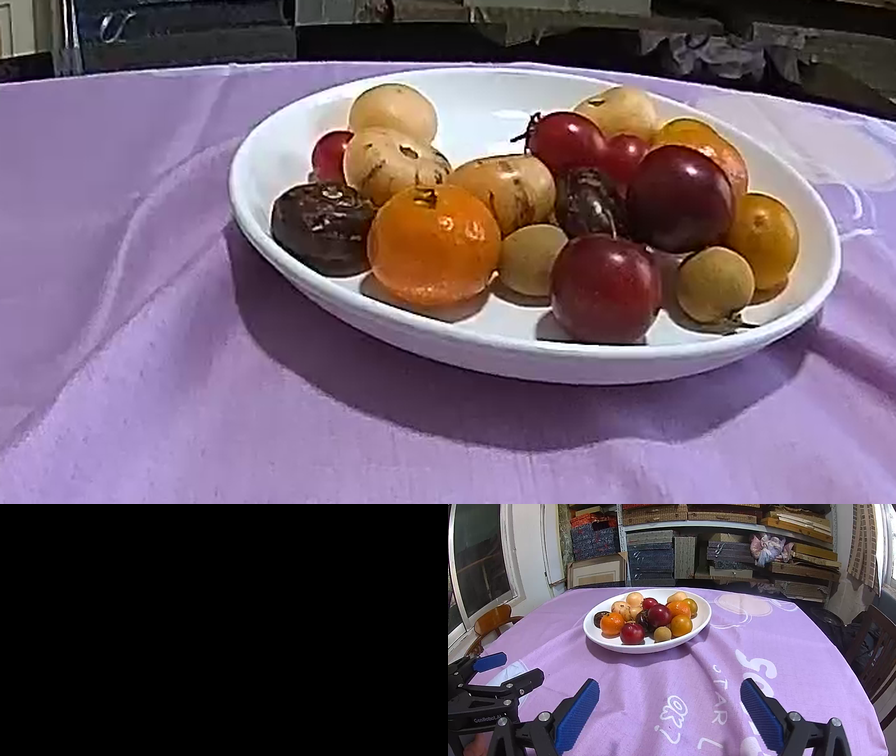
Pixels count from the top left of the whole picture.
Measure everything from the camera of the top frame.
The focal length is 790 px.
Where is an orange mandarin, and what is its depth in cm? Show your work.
Pixel: (432, 246)
Edges: (368, 238), (499, 260)
Size in the image = √((499 - 368)² + (260 - 238)²) = 133 px
Real size ≈ 4.6 cm
Distance from the camera = focal length · real size / size in the image = 790 · 4.6 / 133 = 27.3 cm
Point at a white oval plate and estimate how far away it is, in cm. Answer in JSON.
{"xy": [603, 358], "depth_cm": 22.0}
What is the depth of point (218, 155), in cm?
37.3
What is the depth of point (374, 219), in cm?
27.7
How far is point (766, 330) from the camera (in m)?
0.223
